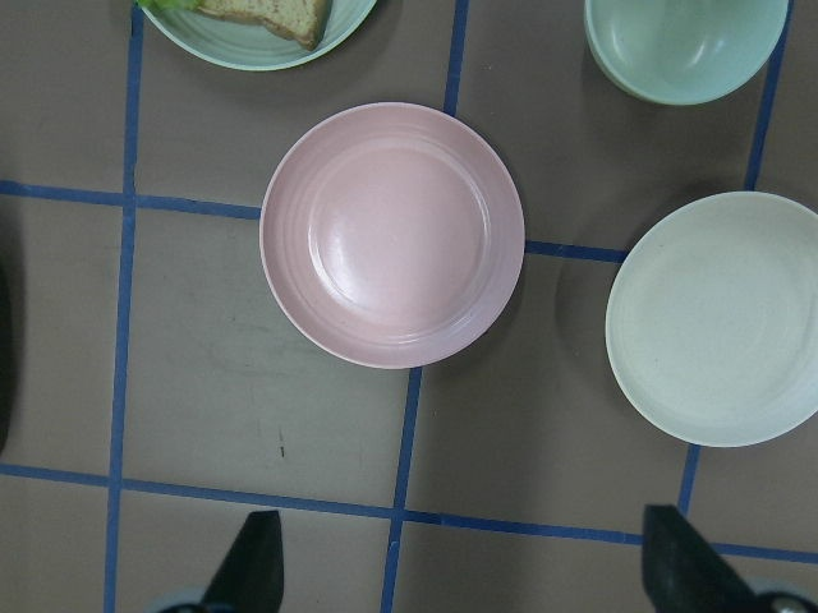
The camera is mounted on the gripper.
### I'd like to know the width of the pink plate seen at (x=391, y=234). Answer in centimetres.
20.4 centimetres.

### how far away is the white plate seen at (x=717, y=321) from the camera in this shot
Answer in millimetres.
477 millimetres.

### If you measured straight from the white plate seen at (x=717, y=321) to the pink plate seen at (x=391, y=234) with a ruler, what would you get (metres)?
0.272 metres.

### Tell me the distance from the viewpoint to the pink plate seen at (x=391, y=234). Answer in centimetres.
47.3 centimetres.

